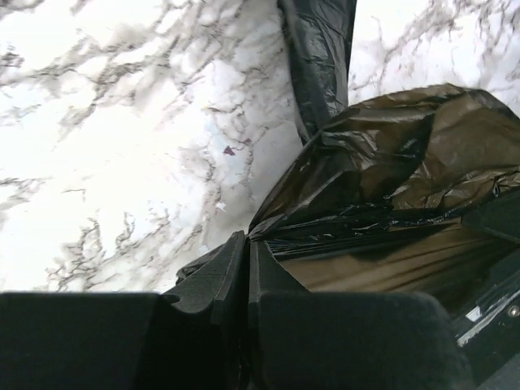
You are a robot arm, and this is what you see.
Operator: how far till the fingertips are even with the trash bag at <317, 28>
(Unit: millimeters) No need to be exact. Leave out the unit.
Robot: 179
Operator: Left or right of the claw is the trash bag at <317, 28>?
Robot: right
